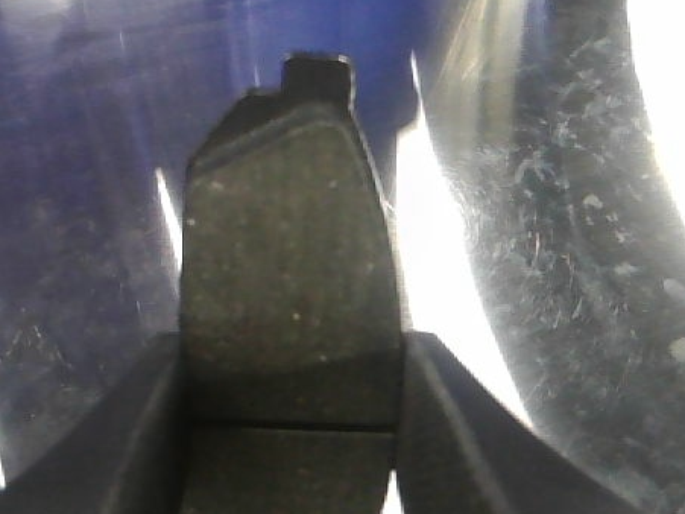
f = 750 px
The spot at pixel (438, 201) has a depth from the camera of 16.3 inches.
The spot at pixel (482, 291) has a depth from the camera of 15.1 inches.
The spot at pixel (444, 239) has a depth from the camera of 15.7 inches.
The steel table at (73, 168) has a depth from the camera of 14.8 inches.
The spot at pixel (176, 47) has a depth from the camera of 17.6 inches.
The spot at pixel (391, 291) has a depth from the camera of 4.5 inches.
